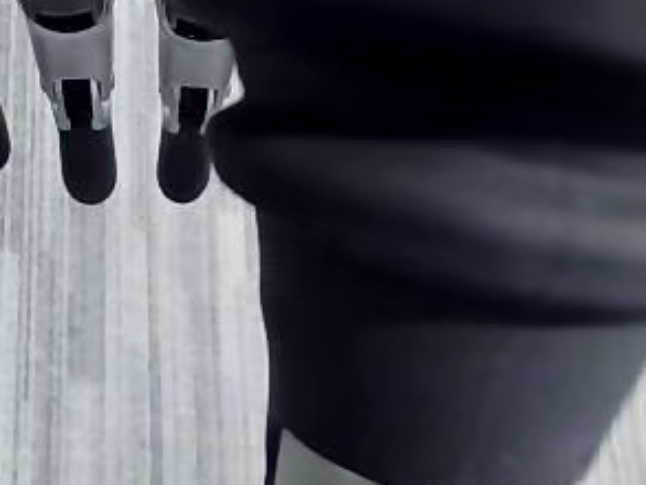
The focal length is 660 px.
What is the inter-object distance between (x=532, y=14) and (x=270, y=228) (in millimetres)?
29

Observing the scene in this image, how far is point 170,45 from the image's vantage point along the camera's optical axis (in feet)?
0.44

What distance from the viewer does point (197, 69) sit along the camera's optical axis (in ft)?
0.45

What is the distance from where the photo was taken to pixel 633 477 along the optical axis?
2.892ft

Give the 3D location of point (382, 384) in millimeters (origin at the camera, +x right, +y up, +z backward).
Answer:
(6, -14, -67)

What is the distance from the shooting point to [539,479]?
0.245ft

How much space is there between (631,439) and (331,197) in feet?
3.12

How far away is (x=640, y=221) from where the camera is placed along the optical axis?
66mm

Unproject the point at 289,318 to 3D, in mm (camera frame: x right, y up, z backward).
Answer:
(-4, -8, -70)

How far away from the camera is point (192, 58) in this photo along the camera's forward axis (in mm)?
135

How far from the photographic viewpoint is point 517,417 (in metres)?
0.07

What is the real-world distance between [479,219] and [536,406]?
0.02 meters

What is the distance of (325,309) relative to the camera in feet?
0.22

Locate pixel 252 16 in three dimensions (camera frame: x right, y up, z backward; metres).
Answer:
(-0.007, 0.022, -0.065)

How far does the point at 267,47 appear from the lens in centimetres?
6.6

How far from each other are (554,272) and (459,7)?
24 mm

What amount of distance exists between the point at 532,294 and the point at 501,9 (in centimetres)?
2.4
